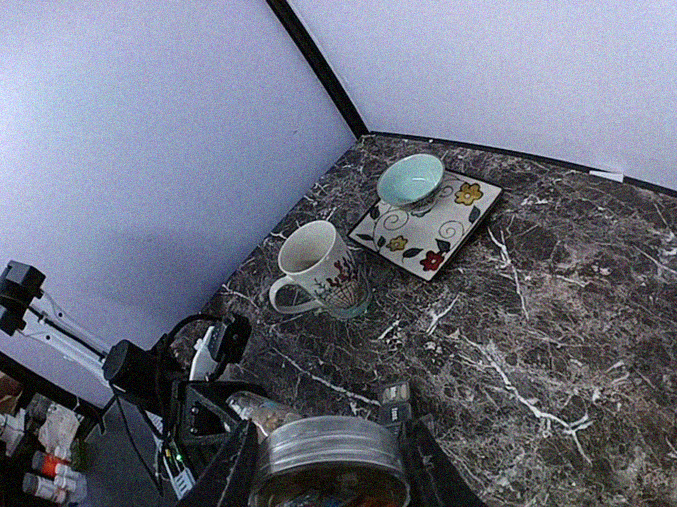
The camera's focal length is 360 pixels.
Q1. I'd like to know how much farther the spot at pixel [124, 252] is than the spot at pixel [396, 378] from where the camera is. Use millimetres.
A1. 239

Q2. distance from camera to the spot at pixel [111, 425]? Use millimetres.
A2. 686

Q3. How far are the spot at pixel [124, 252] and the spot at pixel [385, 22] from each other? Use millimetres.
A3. 701

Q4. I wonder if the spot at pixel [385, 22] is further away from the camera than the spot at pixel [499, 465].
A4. yes

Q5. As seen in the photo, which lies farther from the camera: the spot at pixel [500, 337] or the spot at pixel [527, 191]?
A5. spot at pixel [527, 191]

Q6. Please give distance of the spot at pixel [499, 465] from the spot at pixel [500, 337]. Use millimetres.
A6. 158

